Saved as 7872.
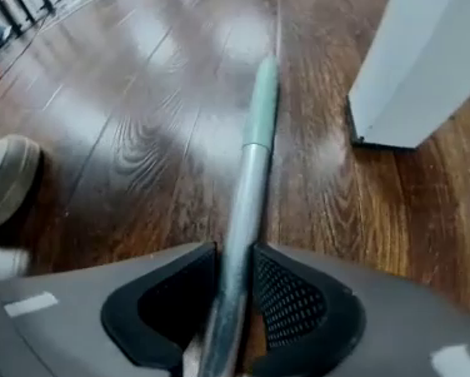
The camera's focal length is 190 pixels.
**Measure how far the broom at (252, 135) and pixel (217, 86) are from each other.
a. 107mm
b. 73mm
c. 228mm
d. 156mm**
b. 73mm

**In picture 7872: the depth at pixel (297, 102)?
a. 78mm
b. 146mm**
b. 146mm

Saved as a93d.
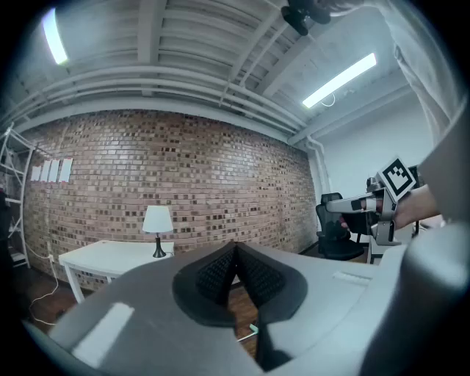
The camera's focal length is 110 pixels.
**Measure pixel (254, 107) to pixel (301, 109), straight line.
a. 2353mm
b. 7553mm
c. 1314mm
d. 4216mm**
c. 1314mm

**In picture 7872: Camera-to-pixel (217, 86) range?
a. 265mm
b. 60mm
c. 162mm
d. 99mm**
c. 162mm

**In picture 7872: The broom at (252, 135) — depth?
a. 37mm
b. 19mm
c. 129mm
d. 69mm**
c. 129mm

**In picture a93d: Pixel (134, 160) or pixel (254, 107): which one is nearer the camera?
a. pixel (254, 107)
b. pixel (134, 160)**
b. pixel (134, 160)

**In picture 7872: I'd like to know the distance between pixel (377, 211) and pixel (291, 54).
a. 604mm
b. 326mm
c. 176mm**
c. 176mm

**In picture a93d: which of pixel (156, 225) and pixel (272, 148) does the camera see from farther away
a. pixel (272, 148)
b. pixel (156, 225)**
a. pixel (272, 148)

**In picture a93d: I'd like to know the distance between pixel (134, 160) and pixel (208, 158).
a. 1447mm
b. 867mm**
b. 867mm

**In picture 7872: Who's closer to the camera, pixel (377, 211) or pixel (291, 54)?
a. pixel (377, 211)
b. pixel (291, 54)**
a. pixel (377, 211)

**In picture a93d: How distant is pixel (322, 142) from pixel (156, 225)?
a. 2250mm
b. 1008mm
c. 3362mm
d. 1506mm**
c. 3362mm

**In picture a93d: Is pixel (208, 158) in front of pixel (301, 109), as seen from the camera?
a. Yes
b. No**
a. Yes

